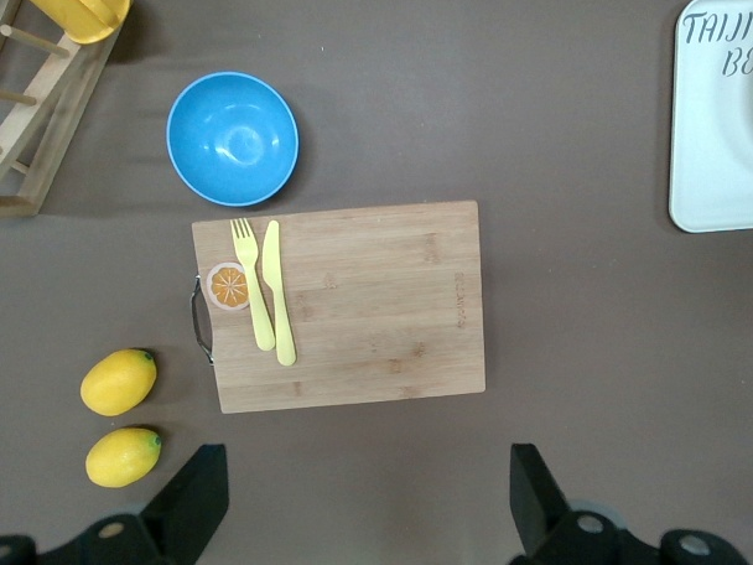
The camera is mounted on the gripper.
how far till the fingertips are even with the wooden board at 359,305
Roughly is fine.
408 mm.
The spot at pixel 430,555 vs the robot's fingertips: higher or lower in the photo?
Lower.
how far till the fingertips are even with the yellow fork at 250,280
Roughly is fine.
394 mm.
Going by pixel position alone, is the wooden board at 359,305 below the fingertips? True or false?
False.
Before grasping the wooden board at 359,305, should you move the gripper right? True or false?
False.
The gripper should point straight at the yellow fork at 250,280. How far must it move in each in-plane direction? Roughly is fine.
Left by 163 mm and up by 19 mm.
